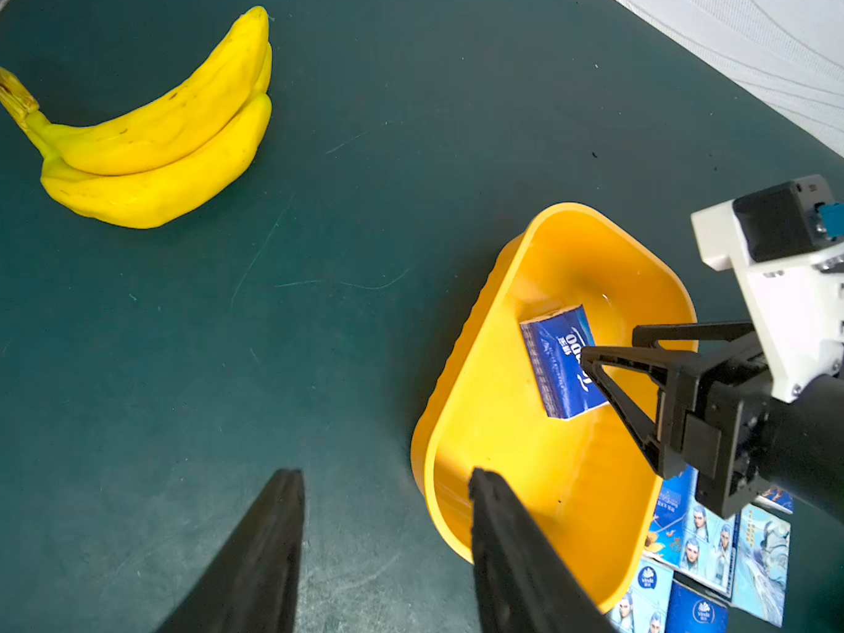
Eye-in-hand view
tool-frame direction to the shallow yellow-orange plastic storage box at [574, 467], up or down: Down.
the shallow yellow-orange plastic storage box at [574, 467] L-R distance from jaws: Right 150 millimeters.
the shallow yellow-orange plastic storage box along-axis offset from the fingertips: 168 millimeters.
